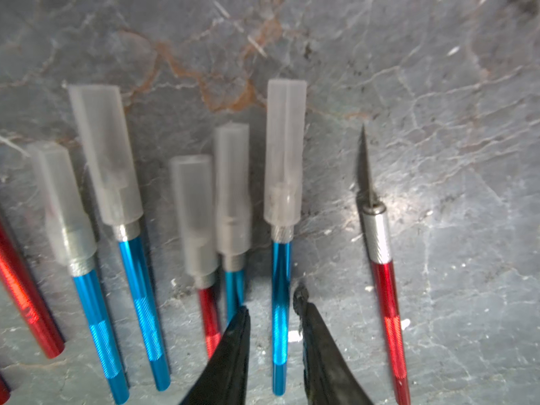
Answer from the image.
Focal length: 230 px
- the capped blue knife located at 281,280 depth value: 9.0 centimeters
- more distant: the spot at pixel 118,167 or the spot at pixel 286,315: the spot at pixel 286,315
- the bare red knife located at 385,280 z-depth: 8.6 centimeters
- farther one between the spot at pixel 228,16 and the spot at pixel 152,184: the spot at pixel 152,184
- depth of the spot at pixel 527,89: 6.3 centimeters
